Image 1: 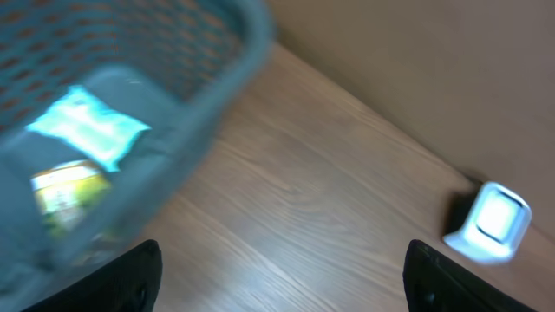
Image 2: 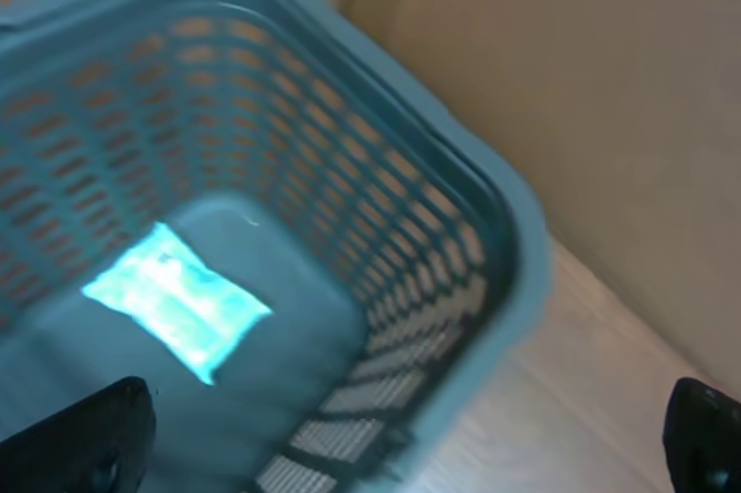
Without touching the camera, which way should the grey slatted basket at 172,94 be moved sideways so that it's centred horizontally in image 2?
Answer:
right
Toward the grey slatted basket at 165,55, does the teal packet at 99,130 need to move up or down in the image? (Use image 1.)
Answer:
up
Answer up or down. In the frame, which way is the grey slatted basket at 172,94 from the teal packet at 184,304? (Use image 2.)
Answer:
up
